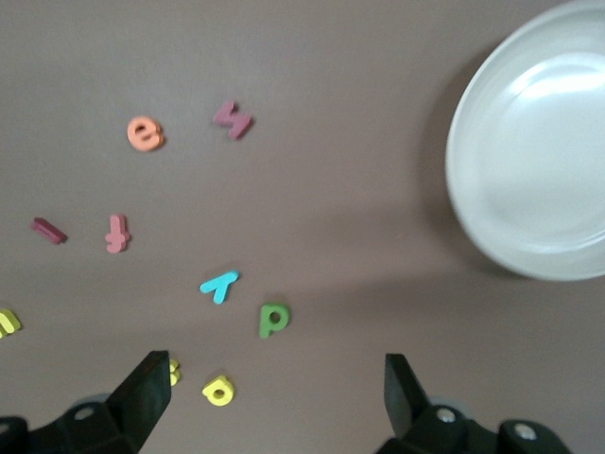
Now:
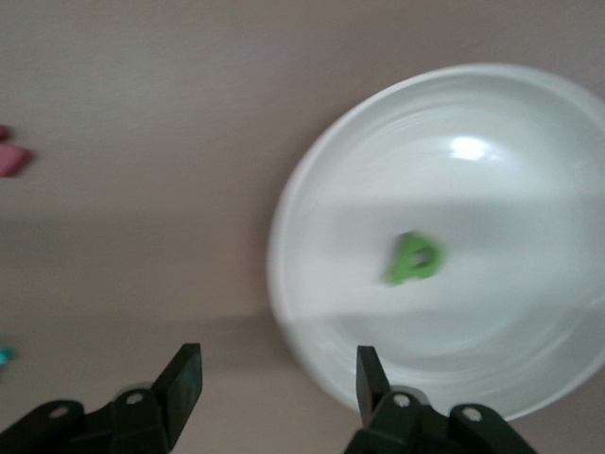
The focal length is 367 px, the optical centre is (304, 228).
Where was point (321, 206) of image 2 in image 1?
[474, 123]
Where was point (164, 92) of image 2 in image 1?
[348, 59]
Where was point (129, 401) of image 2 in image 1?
on the gripper
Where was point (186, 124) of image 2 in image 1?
[366, 80]
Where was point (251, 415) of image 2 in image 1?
[425, 298]
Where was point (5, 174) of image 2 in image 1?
[238, 137]
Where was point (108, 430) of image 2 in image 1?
on the gripper
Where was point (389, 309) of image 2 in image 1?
[527, 196]
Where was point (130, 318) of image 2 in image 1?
[330, 233]
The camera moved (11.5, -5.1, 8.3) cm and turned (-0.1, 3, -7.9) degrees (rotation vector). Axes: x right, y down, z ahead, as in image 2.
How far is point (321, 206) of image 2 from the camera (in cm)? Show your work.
In image 1: (474, 123)
Lens distortion: small
Corrected for the turn = (474, 123) rotated by (0.1, -3, 7.9) degrees = (464, 147)
Parallax in x = 464 - 321 = 143 px
Pixels from centre = 464 - 304 = 160 px
Depth = (focal length × move right - pixels from centre × move ahead) / parallax = (367 × 11.5 - 160 × 8.3) / 143 = (4220.5 - 1328) / 143 = 2892.5 / 143 = 20.2 cm
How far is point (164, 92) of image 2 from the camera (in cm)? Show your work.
In image 1: (348, 59)
Lens distortion: small
Corrected for the turn = (348, 59) rotated by (0.1, -3, 7.9) degrees = (351, 66)
Parallax in x = 351 - 164 = 187 px
Pixels from centre = 351 - 304 = 47 px
Depth = (focal length × move right - pixels from centre × move ahead) / parallax = (367 × 11.5 - 47 × 8.3) / 187 = (4220.5 - 390.1) / 187 = 3830.4 / 187 = 20.5 cm
